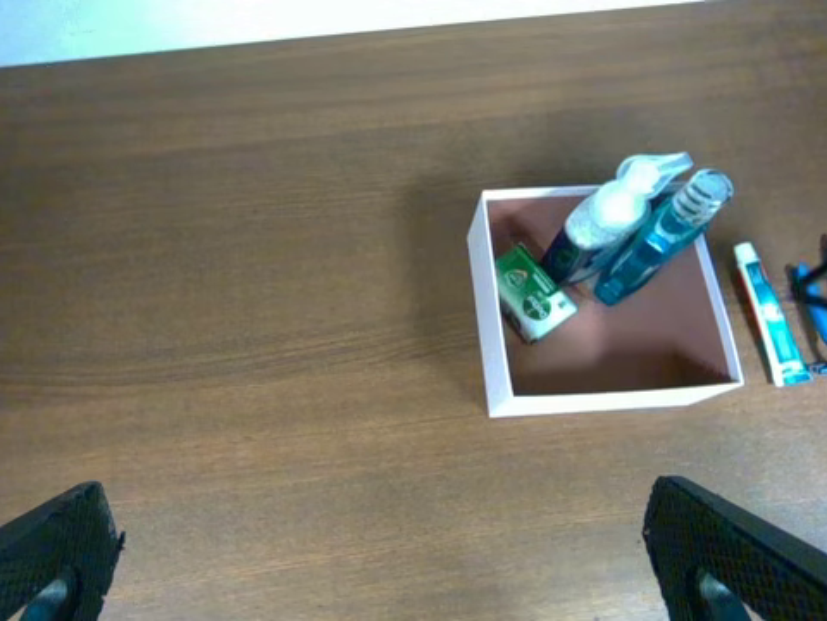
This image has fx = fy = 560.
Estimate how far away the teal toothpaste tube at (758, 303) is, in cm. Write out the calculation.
Real span: about 14.7 cm
Edge pixels: (733, 246), (794, 383)
Apparent span = sqrt((794 - 733)^2 + (383 - 246)^2) = 150 px
Distance from the camera = focal length * real span / apparent span = 560 * 14.7 / 150 = 54.9 cm
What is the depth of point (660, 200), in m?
0.469
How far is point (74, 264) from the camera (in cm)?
58.3
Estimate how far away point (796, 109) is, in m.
0.655
